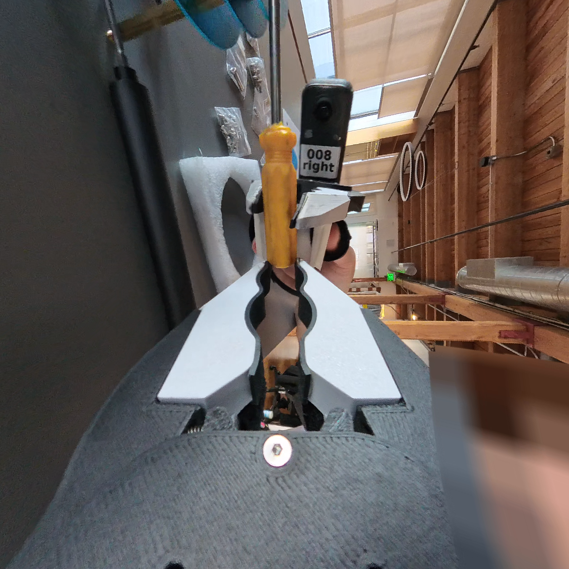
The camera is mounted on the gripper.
sensor-to-blue assembly seen at (215, 28) distance - 0.1 m
measured depth of point (519, 53) - 3.1 m
measured depth of point (410, 151) - 3.4 m
point (533, 180)–the yellow handle seen at (278, 200) distance - 4.4 m
viewer distance to point (111, 349) - 0.1 m
point (113, 200) or point (533, 180) nearer camera - point (113, 200)
point (532, 66) depth estimate - 2.9 m
point (492, 177) distance from lens - 3.3 m
